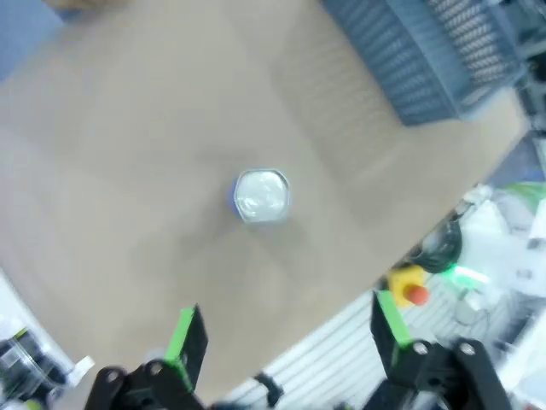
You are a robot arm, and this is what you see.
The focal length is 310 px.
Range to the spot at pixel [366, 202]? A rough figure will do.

about 44 cm

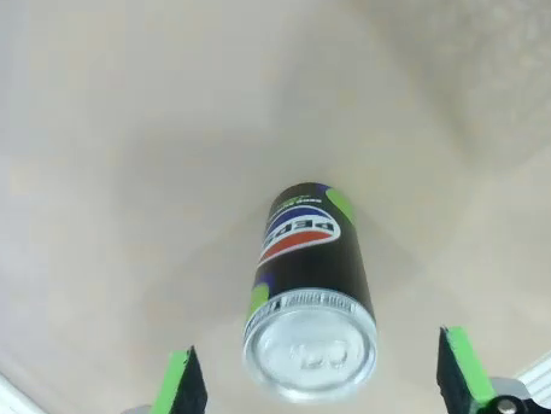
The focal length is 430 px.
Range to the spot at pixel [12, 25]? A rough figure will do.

about 25 cm

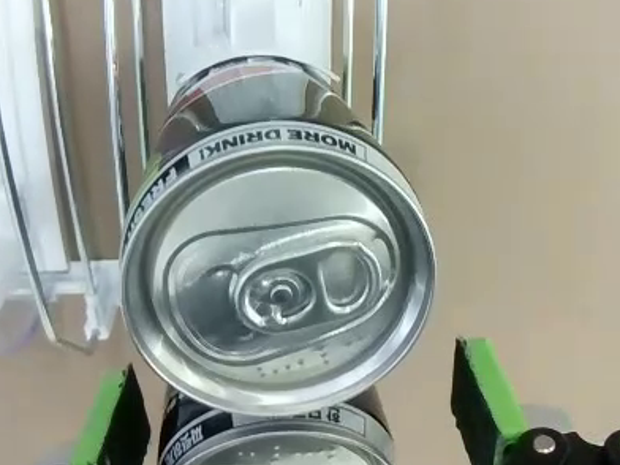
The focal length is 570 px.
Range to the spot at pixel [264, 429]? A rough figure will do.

about 11 cm

